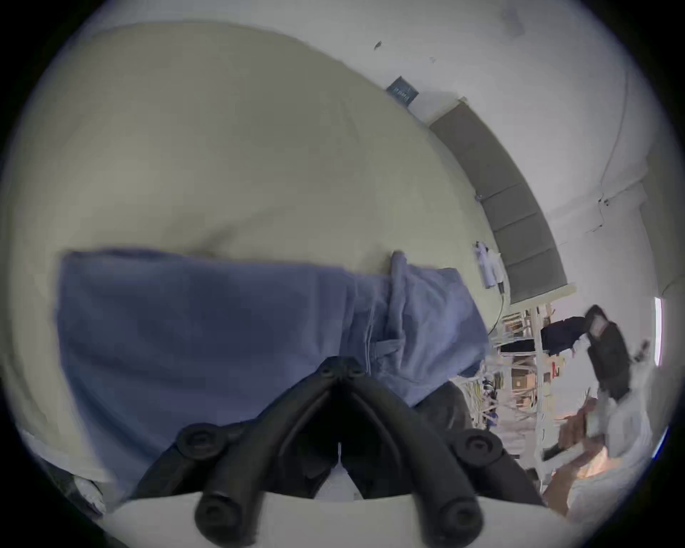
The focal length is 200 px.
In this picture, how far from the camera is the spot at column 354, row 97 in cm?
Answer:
approx. 38.9 cm
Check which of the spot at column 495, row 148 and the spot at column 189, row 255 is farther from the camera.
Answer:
the spot at column 495, row 148
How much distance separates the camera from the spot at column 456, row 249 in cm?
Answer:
approx. 42.8 cm
